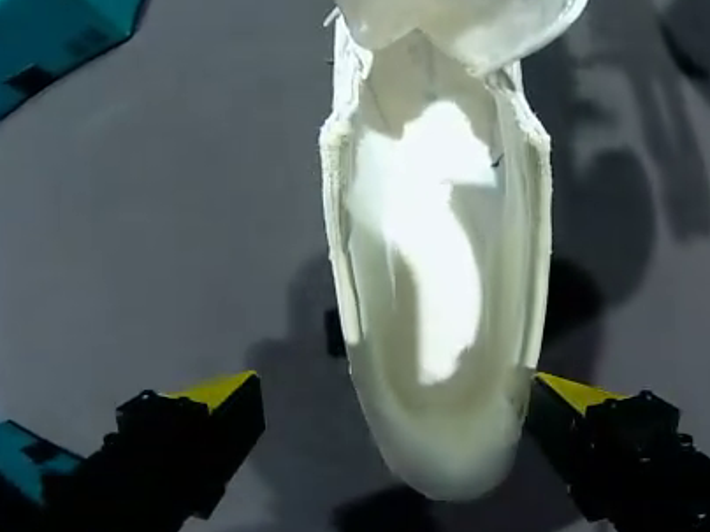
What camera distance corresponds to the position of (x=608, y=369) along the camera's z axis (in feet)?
0.632

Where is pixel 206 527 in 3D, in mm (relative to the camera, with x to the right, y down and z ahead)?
(-139, 227, 247)

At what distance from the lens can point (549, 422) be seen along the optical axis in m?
0.090

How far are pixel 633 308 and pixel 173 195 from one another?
323 mm

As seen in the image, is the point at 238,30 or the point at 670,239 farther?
the point at 238,30

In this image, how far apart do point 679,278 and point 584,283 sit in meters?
0.081

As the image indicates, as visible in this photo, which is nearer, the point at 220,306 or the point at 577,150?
the point at 577,150

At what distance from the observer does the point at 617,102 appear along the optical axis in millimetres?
188

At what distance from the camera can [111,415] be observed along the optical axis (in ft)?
0.852

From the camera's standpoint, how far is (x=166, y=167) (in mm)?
243

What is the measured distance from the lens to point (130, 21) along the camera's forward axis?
24.4 centimetres

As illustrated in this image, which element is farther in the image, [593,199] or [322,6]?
[322,6]

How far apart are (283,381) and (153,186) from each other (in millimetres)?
168

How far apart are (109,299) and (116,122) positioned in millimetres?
146

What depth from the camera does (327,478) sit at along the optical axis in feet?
0.741

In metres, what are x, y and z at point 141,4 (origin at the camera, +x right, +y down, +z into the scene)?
(-0.223, -0.245, 0.252)

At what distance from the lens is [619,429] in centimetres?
5.9

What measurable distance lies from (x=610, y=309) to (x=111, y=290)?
362 millimetres

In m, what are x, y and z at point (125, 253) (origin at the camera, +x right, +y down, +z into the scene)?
(-0.180, -0.007, 0.251)

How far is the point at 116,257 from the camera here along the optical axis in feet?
0.829

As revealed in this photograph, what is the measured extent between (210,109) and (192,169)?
4.4cm
